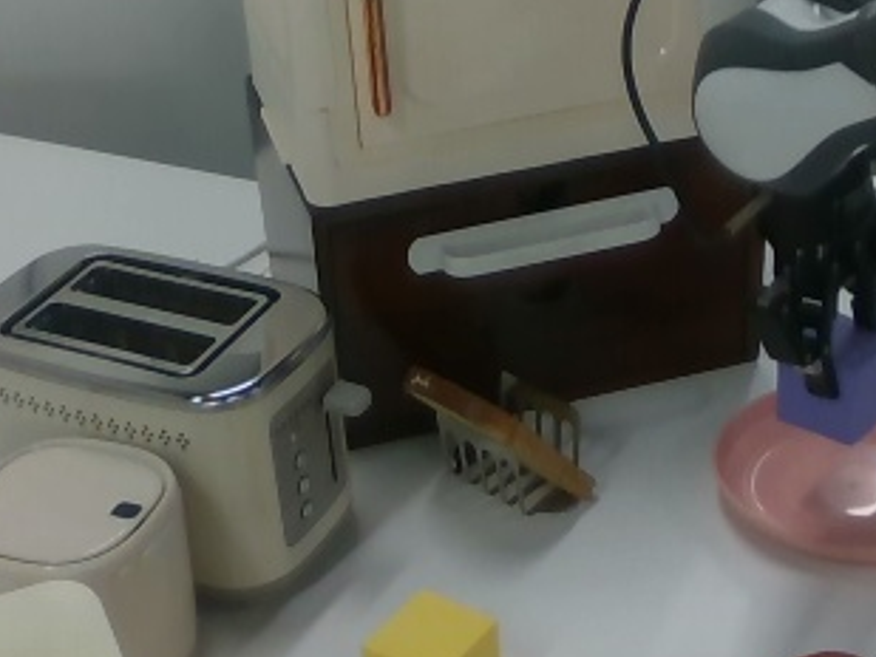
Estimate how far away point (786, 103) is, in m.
0.872
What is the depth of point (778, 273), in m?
1.096
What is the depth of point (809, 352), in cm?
111.0
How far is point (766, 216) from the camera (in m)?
1.081
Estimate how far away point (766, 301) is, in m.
1.082
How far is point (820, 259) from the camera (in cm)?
109.6
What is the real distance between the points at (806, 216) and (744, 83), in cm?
20.0
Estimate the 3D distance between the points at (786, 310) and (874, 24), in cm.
29.7
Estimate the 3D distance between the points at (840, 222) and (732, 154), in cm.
17.9
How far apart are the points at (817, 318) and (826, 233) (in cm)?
6.8
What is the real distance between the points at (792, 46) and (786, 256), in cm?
25.0
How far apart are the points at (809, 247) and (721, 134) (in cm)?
20.2
